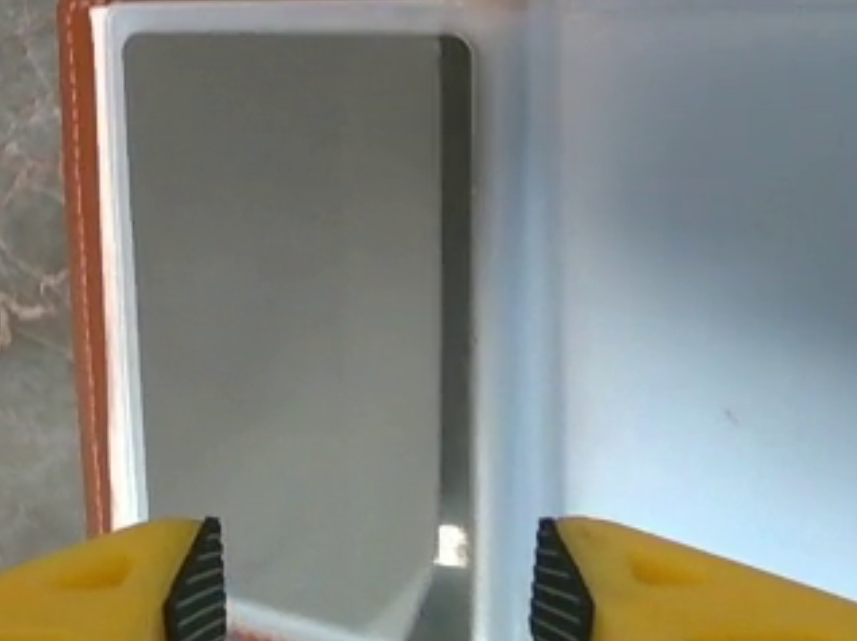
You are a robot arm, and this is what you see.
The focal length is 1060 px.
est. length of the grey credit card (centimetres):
8.5
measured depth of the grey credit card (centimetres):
15.1
